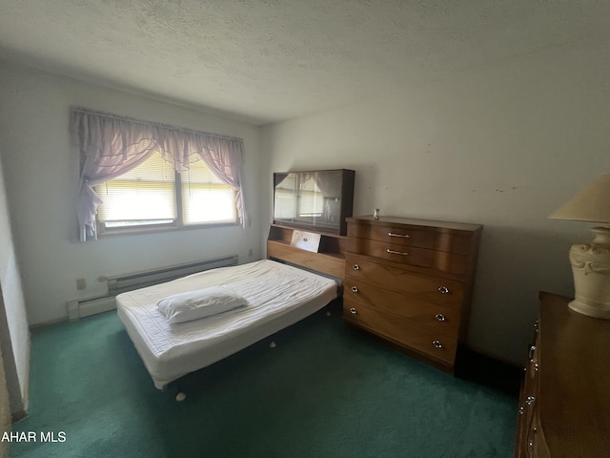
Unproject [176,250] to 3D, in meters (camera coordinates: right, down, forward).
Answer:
(-1.66, 0.28, 3.16)

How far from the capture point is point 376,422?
1481 mm

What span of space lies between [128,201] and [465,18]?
336 cm

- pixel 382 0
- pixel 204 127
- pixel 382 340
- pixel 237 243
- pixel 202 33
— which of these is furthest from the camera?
pixel 237 243

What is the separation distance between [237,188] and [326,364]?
2609 millimetres

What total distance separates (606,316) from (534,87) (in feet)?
5.12

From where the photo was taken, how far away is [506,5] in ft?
4.29

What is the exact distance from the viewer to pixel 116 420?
4.73ft

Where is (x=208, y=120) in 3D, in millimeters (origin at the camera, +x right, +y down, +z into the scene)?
(-1277, -1428, 3217)

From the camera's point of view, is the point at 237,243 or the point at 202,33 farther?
the point at 237,243

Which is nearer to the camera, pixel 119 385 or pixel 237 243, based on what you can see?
pixel 119 385

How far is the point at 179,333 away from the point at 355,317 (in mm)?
1511

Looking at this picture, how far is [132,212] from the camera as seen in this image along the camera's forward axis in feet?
9.22

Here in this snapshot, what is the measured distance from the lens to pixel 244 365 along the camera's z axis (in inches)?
75.0

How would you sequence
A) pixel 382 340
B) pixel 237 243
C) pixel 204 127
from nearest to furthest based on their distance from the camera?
pixel 382 340
pixel 204 127
pixel 237 243

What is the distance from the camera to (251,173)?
3795 mm

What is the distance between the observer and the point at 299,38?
1631 mm

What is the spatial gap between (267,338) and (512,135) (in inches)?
103

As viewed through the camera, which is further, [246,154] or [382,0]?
[246,154]

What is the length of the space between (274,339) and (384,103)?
8.45 feet

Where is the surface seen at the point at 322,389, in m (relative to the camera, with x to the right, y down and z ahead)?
(0.12, 1.13, 1.71)

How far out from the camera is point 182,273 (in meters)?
3.23

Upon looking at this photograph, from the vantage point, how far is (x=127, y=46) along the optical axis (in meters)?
1.75
